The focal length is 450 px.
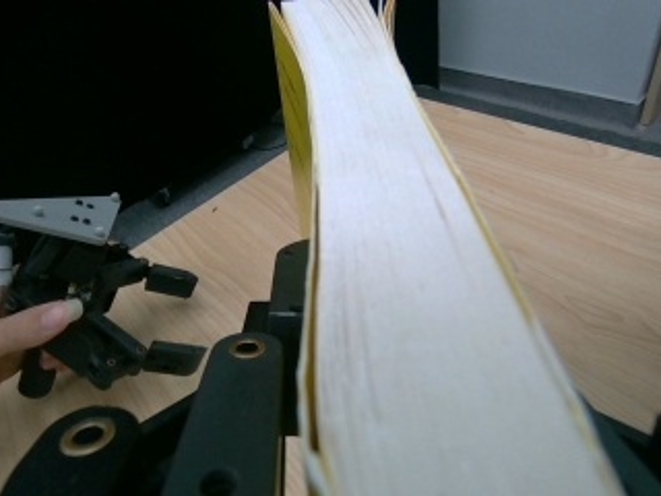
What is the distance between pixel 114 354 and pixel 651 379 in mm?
328

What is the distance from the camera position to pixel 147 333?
380 millimetres

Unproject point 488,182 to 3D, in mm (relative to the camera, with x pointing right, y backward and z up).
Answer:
(149, -431, 62)

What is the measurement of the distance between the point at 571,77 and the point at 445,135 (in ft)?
3.943

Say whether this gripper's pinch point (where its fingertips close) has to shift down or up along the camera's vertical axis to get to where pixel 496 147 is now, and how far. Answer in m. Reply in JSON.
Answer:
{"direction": "up", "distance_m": 0.109}

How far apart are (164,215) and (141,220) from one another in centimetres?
8.6

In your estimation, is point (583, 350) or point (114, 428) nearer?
point (114, 428)

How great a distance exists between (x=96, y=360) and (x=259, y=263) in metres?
0.175

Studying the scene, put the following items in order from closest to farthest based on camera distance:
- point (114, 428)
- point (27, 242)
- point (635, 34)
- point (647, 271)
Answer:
point (114, 428)
point (27, 242)
point (647, 271)
point (635, 34)

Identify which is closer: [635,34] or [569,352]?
[569,352]

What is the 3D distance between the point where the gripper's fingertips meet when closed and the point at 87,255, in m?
0.231

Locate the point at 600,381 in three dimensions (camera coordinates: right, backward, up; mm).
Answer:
(163, -278, -81)

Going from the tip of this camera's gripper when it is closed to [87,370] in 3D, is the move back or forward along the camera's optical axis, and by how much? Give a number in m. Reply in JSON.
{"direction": "forward", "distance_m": 0.157}

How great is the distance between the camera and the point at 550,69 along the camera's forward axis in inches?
57.81

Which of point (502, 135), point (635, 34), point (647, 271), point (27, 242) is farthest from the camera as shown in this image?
point (635, 34)

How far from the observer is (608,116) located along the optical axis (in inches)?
56.37

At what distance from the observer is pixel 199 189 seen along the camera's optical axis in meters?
1.635

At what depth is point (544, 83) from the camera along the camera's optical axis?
151.3 centimetres

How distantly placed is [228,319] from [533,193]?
29.0 centimetres

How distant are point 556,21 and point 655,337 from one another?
4.553ft

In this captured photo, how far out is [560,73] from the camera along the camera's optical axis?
1.456 m

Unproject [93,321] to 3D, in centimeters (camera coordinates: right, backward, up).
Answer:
(-15.4, -28.4, -4.8)

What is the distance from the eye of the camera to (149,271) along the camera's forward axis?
36.5cm

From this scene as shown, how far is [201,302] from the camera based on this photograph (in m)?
0.394

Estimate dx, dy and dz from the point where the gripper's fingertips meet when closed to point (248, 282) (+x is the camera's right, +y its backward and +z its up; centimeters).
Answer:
(-7.7, -28.8, -2.4)

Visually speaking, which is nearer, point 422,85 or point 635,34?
point 635,34

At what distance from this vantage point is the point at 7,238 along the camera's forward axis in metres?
0.259
